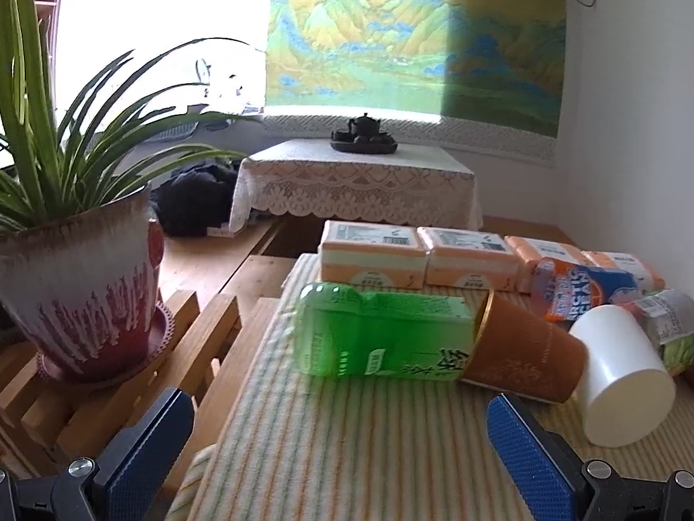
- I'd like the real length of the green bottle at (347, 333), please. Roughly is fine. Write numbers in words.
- Twelve centimetres.
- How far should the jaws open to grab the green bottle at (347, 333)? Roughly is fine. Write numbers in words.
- Six centimetres.
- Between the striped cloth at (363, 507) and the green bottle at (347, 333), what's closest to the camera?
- The striped cloth.
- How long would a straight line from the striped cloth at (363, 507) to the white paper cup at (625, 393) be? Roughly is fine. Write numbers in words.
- Eighteen centimetres.
